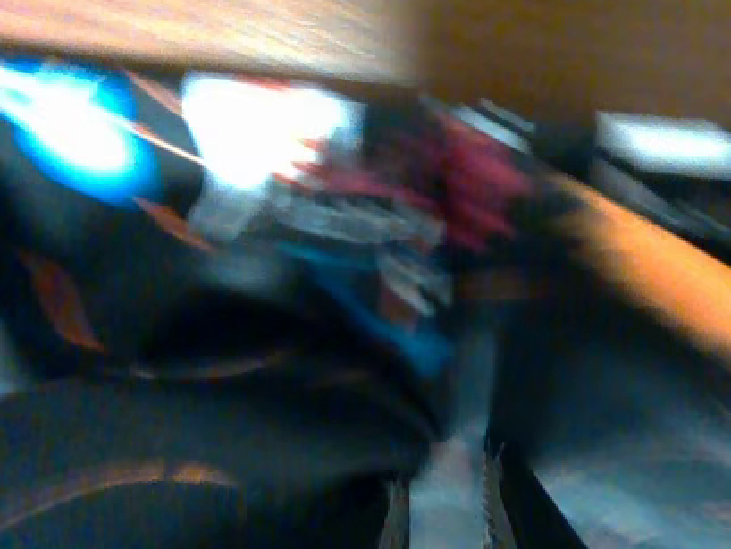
Prompt: Quick one: depth of pixel column 379, row 440 in cm? Just the number.
Response: 9.6

Prompt: Quick one: depth of pixel column 635, row 195 in cm? Just the number.
Response: 8.4

Prompt: Quick one: depth of pixel column 285, row 208 in cm? Just the number.
Response: 9.4

Prompt: Quick one: depth of pixel column 104, row 410 in cm? Just the number.
Response: 10.9

Prompt: Quick one: depth of pixel column 136, row 439 in cm? Just the number.
Response: 10.7

Prompt: Quick one: depth of pixel column 454, row 501 in cm? Just the number.
Response: 9.5

